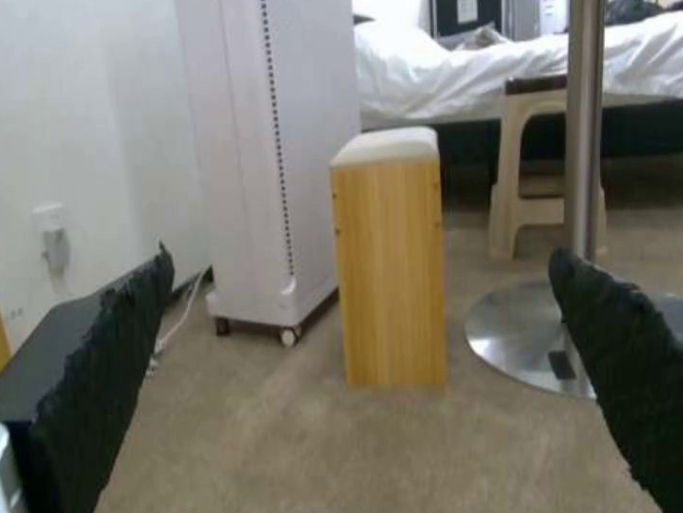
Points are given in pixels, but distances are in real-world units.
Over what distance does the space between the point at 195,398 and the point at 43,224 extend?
0.548 m

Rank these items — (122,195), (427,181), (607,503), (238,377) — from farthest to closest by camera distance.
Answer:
(122,195) > (238,377) > (427,181) > (607,503)

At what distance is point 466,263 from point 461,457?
858 mm

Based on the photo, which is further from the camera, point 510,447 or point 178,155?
point 178,155

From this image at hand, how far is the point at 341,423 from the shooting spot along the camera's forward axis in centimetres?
95.3

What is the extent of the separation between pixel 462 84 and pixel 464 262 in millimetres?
700

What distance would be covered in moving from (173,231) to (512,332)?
1137 mm

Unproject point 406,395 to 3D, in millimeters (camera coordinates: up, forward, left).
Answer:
(-225, 1005, -141)

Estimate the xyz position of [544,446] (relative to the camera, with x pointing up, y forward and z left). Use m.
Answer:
(-0.250, 0.812, -0.355)

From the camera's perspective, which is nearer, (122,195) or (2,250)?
(2,250)

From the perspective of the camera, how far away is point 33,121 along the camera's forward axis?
117.6 cm

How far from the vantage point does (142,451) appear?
95.1cm

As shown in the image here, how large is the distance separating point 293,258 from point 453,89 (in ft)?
3.789

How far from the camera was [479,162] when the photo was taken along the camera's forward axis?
7.012ft

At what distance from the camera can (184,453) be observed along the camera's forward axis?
3.063ft

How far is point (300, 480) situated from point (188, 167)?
3.657 feet

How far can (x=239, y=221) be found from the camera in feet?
4.036

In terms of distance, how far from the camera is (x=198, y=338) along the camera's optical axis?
54.21 inches

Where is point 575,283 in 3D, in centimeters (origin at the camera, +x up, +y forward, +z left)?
(-0.5, 11.2, -5.6)

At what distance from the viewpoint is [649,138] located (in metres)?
1.820

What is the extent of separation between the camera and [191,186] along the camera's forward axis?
1683mm

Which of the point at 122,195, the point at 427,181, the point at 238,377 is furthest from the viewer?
the point at 122,195

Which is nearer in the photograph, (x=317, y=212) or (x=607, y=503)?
(x=607, y=503)
